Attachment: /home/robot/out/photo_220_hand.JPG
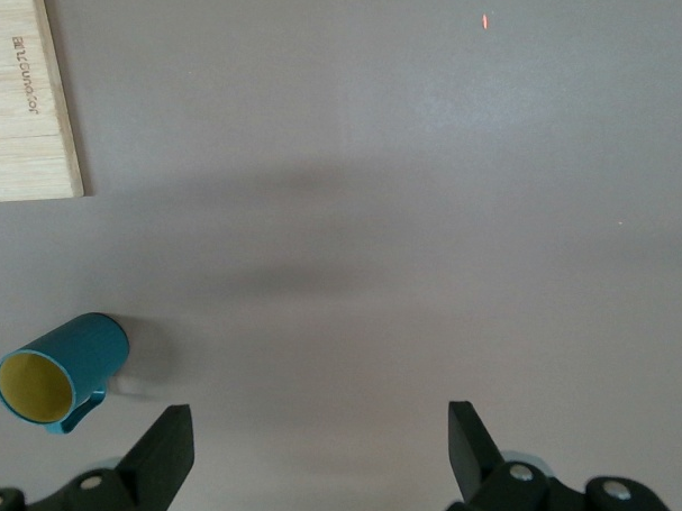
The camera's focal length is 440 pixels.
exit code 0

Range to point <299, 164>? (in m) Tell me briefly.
About 0.429 m.
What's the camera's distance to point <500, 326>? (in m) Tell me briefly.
The depth is 0.448 m.
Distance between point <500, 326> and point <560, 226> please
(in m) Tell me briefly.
It comes to 0.117 m.
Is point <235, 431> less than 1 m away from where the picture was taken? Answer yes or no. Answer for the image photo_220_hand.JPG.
Yes
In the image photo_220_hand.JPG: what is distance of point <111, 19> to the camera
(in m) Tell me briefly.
0.415 m or so.
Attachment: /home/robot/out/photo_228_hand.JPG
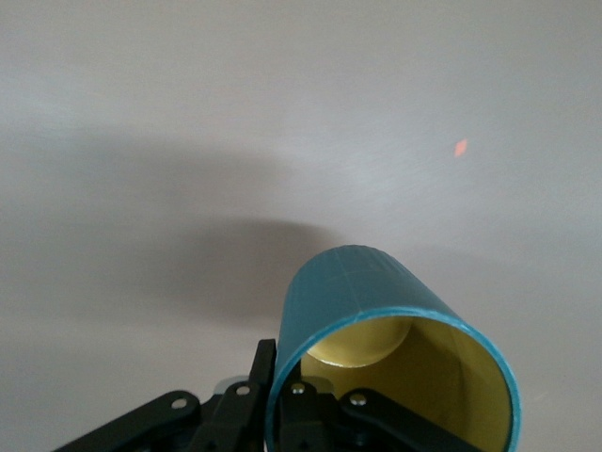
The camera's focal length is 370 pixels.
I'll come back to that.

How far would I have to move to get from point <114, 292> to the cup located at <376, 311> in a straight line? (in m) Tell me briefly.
Approximately 0.246 m.
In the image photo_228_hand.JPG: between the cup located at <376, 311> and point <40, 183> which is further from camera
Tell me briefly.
Point <40, 183>, I'd say.
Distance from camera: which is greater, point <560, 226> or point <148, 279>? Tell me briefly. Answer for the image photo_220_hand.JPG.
Point <148, 279> is further.
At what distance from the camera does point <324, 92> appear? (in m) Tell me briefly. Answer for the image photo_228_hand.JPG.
The camera is 0.268 m from point <324, 92>.
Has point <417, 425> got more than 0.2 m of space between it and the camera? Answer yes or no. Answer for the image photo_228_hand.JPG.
No
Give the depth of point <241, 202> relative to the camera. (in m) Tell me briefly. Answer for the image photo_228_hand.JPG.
0.277 m from the camera.
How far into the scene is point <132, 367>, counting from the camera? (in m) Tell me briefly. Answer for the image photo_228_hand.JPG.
The camera is 0.294 m from point <132, 367>.
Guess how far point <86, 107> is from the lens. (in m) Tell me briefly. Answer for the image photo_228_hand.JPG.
Approximately 0.263 m.
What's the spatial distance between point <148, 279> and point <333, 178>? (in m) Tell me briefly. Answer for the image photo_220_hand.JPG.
roughly 0.233 m
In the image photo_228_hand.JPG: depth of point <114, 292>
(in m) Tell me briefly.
Close to 0.284 m.
